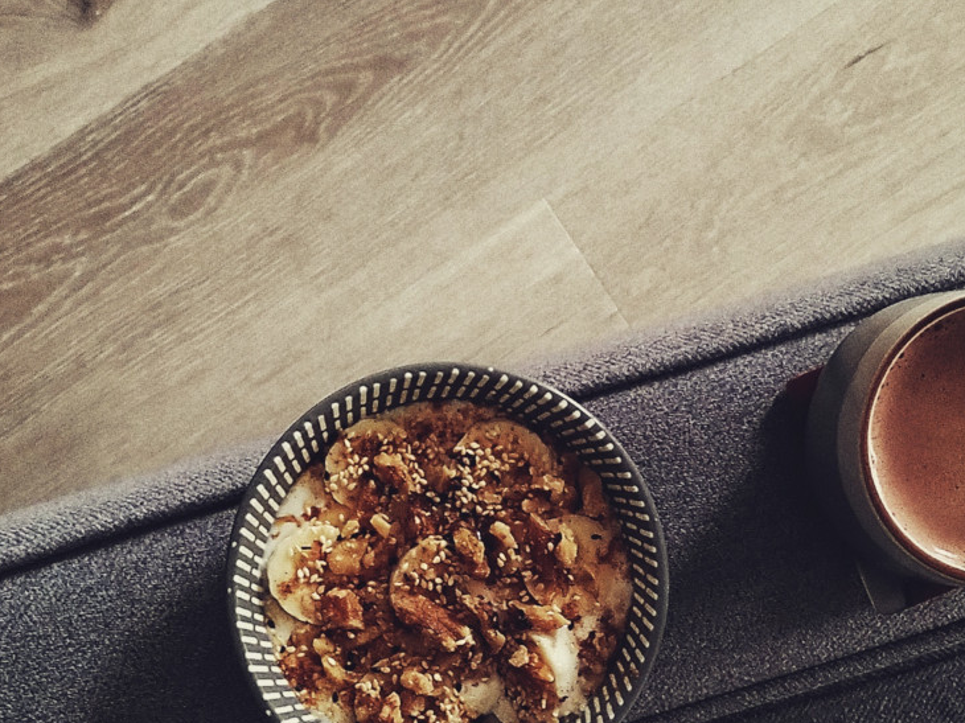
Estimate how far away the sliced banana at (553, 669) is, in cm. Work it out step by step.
Endpoints: (550, 630), (566, 713)
True span ≈ 3.8 cm
Span in pixels = sqrt((566 - 550)^2 + (713 - 630)^2) = 85 px
Focal length ≈ 1530 px
Depth = focal length * true span / span in pixels = 1530 * 3.8 / 85 = 68.4 cm
